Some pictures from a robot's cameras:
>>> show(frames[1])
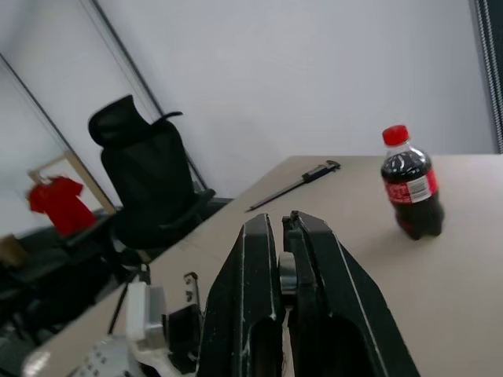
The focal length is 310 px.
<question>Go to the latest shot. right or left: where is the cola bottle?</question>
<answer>right</answer>
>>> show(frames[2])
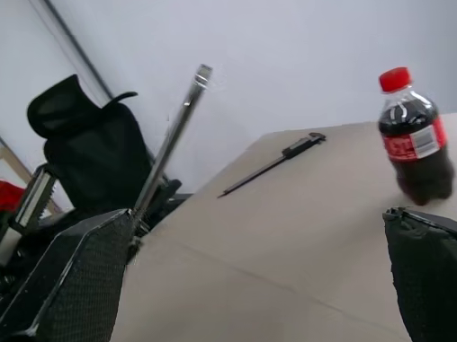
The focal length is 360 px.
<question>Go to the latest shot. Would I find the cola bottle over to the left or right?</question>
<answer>right</answer>
